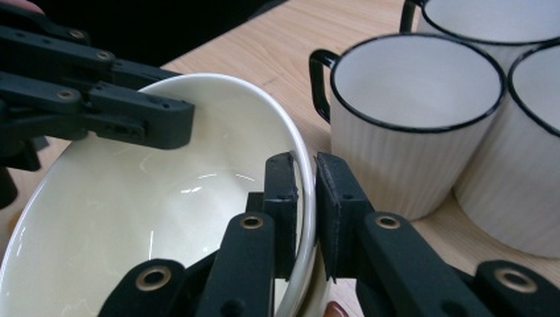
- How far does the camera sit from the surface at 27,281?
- That's 10.6 cm.
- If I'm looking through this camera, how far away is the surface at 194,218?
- Depth: 17.3 cm.
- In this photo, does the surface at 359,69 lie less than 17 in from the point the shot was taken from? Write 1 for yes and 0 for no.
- 1
